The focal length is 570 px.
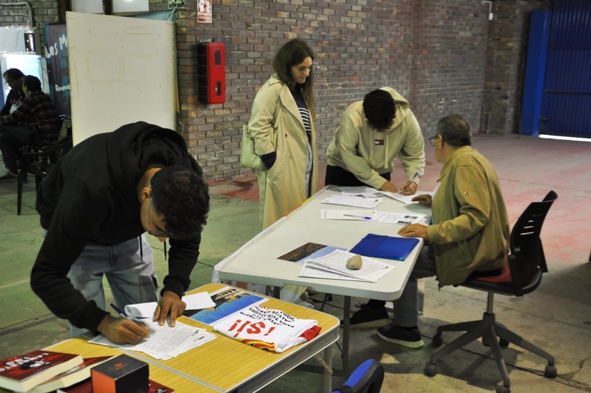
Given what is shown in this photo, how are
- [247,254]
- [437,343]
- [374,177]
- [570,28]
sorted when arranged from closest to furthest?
[247,254], [437,343], [374,177], [570,28]

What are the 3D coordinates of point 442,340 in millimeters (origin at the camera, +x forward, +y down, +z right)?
(3340, 841, 857)

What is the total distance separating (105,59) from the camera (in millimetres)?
6211

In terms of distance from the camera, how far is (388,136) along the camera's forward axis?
3.91m

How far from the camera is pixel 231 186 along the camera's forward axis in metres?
7.39

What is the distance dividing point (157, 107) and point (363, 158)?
3.70 metres

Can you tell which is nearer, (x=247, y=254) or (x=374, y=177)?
(x=247, y=254)

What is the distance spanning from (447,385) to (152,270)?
160 cm

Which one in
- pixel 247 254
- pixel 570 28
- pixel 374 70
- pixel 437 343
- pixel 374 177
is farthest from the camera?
pixel 570 28

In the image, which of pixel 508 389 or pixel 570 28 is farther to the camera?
pixel 570 28

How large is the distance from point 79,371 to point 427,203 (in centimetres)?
253

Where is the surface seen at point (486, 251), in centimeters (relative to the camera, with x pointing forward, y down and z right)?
(293, 28, 98)

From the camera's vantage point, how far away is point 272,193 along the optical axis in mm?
3883

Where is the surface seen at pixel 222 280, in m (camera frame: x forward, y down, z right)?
(2.59, 0.38, -0.33)

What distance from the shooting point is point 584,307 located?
12.7ft

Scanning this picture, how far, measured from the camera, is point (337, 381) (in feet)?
9.60

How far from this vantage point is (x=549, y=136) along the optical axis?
12.6 metres

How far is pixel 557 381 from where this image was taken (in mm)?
2938

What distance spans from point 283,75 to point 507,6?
1019cm

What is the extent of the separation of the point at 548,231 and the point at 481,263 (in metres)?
3.05

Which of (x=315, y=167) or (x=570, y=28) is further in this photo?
(x=570, y=28)

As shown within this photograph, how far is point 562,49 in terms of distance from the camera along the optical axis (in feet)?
39.9

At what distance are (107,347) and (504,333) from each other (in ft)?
7.02
